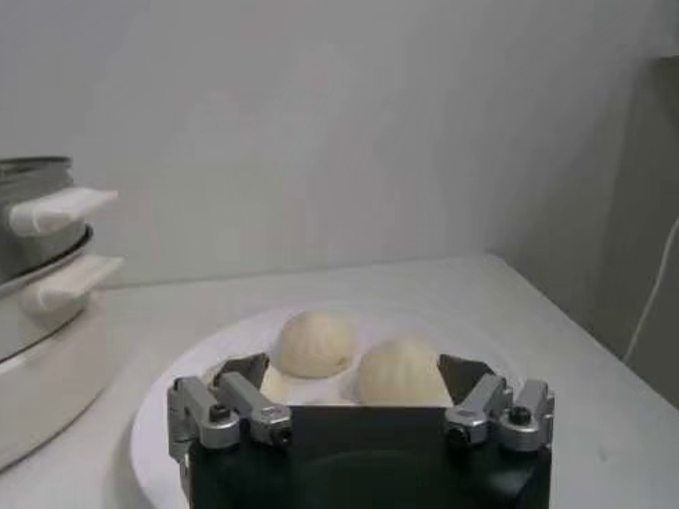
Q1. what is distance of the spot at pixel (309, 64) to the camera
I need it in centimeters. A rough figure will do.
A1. 59

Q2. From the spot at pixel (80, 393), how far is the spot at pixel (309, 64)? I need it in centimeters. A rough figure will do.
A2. 46

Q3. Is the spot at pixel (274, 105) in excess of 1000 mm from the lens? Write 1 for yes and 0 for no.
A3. 0

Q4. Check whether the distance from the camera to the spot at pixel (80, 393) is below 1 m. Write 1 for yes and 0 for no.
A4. 1

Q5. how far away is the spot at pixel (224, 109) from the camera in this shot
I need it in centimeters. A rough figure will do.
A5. 60

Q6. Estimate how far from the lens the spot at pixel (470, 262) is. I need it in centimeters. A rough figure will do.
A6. 70

